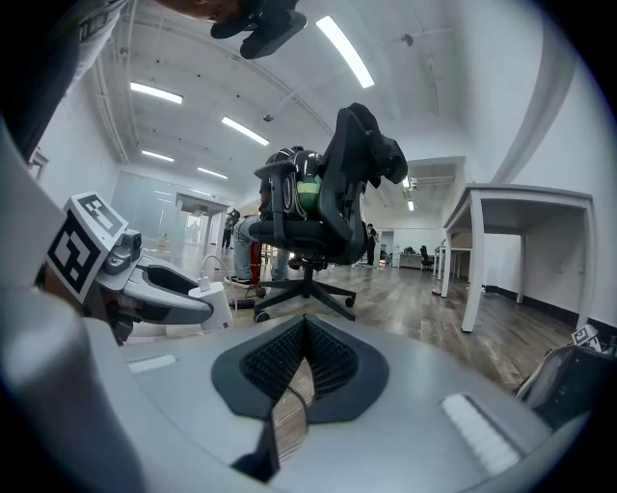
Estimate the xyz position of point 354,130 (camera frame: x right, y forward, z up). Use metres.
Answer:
(0.222, 0.576, 0.542)

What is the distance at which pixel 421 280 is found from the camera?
7.640 feet

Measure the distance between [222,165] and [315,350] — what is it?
23.144ft

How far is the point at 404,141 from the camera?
213.3 cm

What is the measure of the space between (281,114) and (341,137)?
11.816 feet

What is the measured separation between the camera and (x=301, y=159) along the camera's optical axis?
676 mm

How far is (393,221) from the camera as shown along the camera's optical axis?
17.751 feet

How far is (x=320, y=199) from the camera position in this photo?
0.556 meters

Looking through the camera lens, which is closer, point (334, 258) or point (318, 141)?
point (334, 258)

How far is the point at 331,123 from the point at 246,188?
4.369 metres

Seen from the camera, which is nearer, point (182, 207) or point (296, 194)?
point (296, 194)

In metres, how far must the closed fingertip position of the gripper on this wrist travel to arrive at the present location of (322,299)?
0.610

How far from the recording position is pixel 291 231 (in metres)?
0.596

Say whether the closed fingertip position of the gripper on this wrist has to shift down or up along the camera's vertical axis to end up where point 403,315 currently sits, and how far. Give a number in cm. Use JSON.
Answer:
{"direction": "down", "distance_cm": 39.1}

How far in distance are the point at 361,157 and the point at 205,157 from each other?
660.4cm

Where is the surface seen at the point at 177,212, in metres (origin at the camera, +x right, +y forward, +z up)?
(-1.297, 1.144, 0.309)

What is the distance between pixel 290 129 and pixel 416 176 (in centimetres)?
394.1

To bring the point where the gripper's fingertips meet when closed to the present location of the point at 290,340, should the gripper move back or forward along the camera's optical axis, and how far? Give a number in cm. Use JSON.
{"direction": "back", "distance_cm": 2.1}

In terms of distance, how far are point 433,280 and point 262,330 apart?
3496 millimetres

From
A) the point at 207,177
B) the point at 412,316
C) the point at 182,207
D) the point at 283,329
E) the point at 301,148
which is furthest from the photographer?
the point at 207,177

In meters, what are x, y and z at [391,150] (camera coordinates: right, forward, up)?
(0.422, 0.598, 0.467)

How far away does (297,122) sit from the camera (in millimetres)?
3067

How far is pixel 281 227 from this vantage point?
601 mm

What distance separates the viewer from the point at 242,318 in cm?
57.5

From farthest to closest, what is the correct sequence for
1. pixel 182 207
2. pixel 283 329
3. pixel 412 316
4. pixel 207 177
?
pixel 207 177 → pixel 182 207 → pixel 412 316 → pixel 283 329

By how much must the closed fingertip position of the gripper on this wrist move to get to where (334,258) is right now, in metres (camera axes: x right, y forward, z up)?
(0.123, 0.531, -0.015)

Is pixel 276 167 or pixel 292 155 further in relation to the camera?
pixel 292 155
